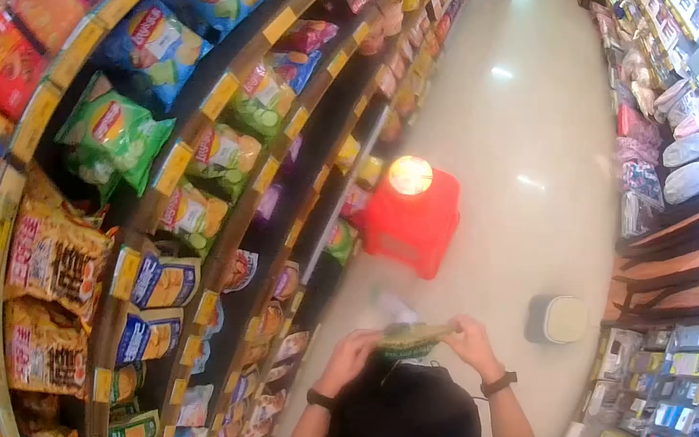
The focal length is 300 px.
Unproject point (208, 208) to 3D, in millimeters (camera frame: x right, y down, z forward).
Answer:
(-297, -18, 569)

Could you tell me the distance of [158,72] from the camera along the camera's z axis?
0.381 m

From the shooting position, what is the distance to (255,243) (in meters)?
0.882

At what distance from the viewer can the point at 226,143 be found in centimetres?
58.2

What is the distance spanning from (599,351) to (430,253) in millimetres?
1175

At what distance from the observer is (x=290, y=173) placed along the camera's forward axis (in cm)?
93.1

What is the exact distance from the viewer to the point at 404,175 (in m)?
0.971

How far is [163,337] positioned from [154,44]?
1.809 ft

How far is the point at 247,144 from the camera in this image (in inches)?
24.26

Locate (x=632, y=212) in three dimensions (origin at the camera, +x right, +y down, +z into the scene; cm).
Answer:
(160.1, -1.3, 109.7)

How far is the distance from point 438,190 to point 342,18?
26.31 inches

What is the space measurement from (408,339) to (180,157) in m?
0.525

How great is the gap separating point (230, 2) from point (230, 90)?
18.6 centimetres

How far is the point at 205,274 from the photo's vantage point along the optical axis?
23.89 inches

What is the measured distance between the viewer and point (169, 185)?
0.411 meters

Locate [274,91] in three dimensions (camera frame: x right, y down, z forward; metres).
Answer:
(-0.175, -0.281, 0.605)

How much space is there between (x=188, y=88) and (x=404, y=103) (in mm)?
1132

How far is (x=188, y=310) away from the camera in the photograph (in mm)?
578
